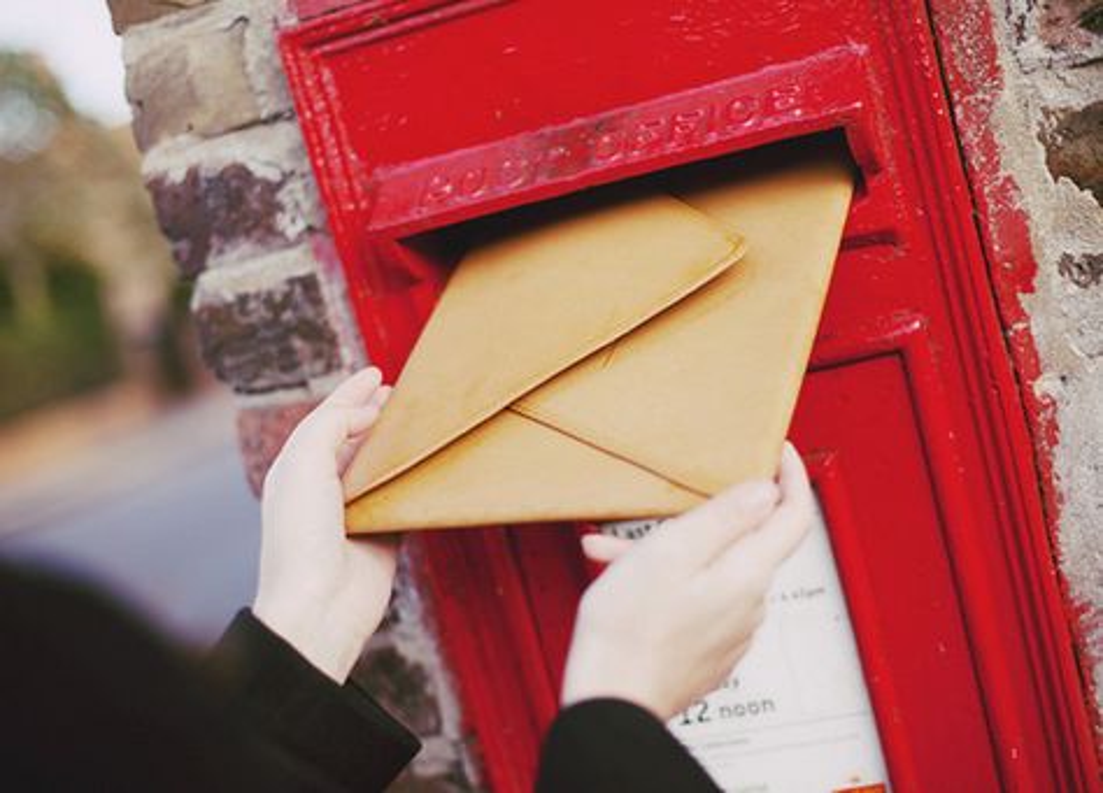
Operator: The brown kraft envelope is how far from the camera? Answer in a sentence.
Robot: Its depth is about 765 millimetres.
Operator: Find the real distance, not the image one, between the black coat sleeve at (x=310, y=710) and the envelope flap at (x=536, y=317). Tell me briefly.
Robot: Roughly 203 millimetres.
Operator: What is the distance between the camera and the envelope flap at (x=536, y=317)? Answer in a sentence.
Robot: Its depth is about 786 millimetres.
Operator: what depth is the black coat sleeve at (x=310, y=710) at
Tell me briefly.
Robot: About 777 millimetres.
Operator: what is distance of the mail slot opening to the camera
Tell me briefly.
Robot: Looks like 849 millimetres.
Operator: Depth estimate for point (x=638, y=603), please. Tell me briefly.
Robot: Somewhere near 694 millimetres.
